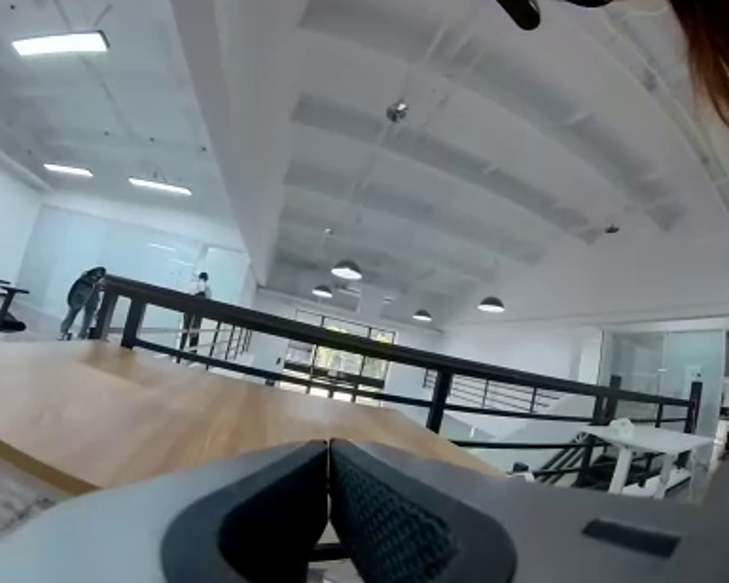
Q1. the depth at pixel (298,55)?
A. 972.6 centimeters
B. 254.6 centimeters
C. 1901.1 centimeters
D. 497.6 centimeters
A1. B.

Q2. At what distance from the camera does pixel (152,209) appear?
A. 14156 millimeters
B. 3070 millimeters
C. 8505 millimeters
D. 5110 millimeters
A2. D.

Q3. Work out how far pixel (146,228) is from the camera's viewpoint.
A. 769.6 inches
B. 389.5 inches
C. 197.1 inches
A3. C.

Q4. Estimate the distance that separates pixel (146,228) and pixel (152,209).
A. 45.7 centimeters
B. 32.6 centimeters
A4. A.

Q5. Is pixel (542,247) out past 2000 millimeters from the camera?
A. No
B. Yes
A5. B.

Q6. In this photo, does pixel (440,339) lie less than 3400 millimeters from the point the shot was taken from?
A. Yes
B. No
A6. B.

